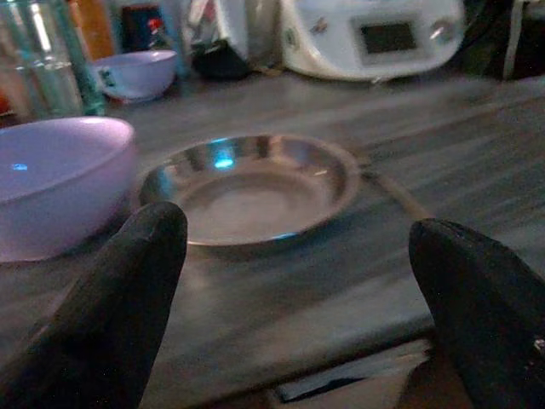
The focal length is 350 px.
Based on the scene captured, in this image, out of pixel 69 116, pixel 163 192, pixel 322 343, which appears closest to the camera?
pixel 322 343

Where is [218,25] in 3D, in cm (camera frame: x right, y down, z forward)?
(-10.6, -33.6, 65.1)

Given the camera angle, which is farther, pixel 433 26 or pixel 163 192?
pixel 433 26

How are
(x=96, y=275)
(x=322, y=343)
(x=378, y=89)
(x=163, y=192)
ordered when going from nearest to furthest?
(x=96, y=275) < (x=322, y=343) < (x=163, y=192) < (x=378, y=89)

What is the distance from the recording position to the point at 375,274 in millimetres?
201

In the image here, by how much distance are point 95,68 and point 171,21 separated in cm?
21.4

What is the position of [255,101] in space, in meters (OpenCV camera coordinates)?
(-0.028, -0.154, 0.524)

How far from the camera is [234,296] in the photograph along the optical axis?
0.195m

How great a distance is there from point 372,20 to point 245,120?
27.2 cm

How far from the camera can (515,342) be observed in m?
0.061

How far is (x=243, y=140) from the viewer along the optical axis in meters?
0.302

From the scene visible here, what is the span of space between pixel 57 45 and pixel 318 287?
0.416 metres

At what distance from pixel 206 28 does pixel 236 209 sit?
527 mm

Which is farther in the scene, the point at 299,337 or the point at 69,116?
the point at 69,116

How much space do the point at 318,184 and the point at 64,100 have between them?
0.329 metres

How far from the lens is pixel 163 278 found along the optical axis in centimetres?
8.2

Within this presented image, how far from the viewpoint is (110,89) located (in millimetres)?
539

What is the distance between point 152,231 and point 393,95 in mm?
491

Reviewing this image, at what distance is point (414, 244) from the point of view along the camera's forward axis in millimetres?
100

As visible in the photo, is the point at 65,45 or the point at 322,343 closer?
the point at 322,343

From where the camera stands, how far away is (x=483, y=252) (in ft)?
0.247

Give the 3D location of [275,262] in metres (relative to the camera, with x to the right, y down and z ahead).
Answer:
(0.000, 0.037, 0.215)

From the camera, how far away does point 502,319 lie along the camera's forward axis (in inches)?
2.53
